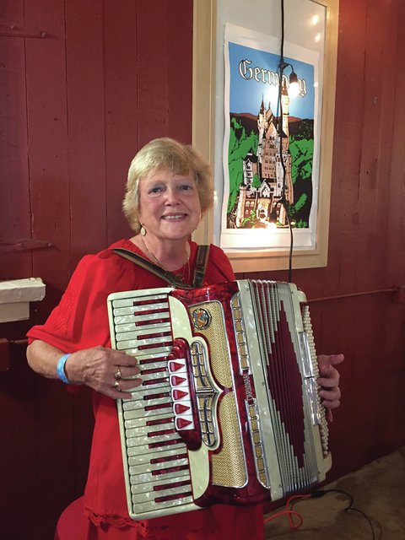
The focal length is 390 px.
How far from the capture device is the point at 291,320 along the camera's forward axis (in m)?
1.02

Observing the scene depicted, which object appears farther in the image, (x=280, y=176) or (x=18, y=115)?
(x=280, y=176)

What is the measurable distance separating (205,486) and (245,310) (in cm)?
40

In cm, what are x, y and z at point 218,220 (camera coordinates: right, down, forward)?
(7, -23, 187)

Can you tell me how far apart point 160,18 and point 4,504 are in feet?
6.39

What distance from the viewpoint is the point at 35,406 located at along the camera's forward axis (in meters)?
1.47

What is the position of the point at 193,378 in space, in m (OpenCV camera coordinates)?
(-0.02, 0.25, 0.90)

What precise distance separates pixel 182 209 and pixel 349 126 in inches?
61.9

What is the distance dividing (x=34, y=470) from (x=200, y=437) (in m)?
0.95

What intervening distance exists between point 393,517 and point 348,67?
2.49 m

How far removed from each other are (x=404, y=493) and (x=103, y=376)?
229 centimetres

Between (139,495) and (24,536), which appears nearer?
(139,495)

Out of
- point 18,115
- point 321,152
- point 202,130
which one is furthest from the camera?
point 321,152

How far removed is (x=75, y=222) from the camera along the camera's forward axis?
149 cm

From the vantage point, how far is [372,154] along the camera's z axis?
2.42 metres

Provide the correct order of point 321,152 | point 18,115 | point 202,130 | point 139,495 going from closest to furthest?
point 139,495, point 18,115, point 202,130, point 321,152

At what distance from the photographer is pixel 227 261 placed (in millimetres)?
1406

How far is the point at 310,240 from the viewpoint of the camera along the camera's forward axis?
7.23 ft

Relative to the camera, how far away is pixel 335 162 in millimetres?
2260

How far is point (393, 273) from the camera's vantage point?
2.66 metres

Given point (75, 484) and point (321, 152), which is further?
point (321, 152)

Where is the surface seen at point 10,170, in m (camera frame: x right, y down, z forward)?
(-0.67, -0.35, 1.36)

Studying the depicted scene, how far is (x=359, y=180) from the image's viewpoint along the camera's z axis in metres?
2.39
